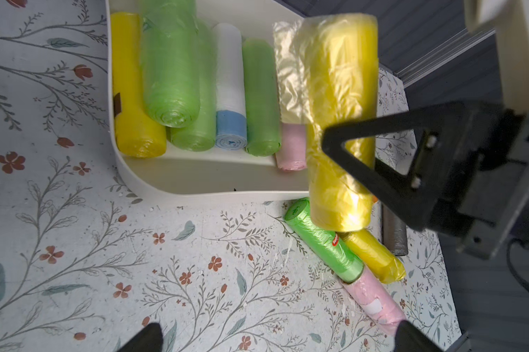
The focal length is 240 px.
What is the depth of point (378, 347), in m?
0.418
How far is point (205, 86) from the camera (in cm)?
26.2
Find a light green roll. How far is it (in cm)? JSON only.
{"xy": [264, 133], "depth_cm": 30.0}
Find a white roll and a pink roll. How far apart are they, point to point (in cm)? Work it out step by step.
White roll: pixel (229, 36), depth ≈ 29.4 cm
Pink roll: pixel (366, 290), depth ≈ 36.0 cm
Difference across the image ≈ 37.8 cm
Depth difference = 36.0 - 29.4 = 6.6 cm
Straight-line distance = √(difference across the image² + depth difference²) = √(37.8² + 6.6²) = 38.4 cm
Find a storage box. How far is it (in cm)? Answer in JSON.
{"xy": [217, 175], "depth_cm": 29.9}
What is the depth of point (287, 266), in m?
0.339
